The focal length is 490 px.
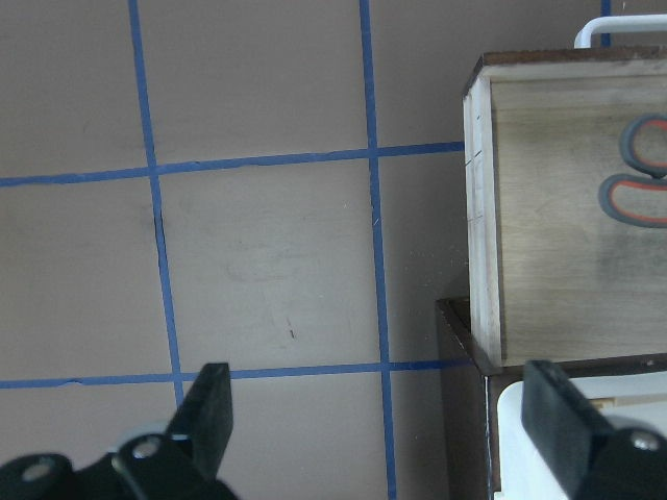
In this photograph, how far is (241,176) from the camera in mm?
522

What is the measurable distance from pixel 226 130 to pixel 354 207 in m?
0.158

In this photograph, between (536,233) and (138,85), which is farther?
(138,85)

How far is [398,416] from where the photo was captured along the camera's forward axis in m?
0.547

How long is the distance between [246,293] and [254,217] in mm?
85

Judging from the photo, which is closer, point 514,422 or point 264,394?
point 514,422

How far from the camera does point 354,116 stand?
0.508 m

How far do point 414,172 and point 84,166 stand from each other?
0.356 m

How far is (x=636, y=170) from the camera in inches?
15.59

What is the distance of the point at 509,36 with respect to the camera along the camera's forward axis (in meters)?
0.490

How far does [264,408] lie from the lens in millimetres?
554

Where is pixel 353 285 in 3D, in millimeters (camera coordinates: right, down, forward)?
(13, 40, 531)

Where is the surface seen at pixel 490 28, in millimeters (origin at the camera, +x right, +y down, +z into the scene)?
(150, -222, 490)

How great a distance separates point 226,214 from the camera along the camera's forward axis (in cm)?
52.8

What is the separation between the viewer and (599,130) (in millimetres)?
400

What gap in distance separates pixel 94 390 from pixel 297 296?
26.3 cm

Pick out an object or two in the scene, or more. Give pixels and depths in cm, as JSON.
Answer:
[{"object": "drawer", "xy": [479, 208], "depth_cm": 36.9}]

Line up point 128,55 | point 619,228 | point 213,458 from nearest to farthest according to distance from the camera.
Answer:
point 213,458
point 619,228
point 128,55
